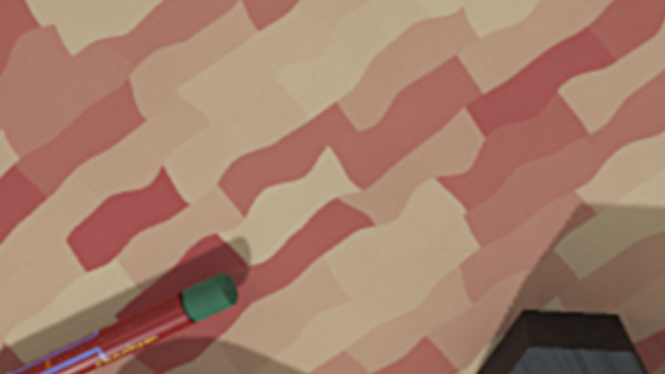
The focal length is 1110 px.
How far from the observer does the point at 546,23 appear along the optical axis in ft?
0.774

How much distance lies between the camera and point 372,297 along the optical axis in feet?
0.850

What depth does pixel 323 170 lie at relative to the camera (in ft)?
0.823

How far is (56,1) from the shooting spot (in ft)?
0.804

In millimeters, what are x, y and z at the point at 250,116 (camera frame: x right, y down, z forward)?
(-18, -16, 249)

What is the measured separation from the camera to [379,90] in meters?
0.244

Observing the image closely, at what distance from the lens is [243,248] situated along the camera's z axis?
10.17 inches

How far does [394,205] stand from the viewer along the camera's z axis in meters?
0.252

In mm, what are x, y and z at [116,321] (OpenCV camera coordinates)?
(-50, 31, 263)

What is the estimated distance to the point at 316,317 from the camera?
0.860 feet

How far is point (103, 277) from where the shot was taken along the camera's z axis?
0.264 m
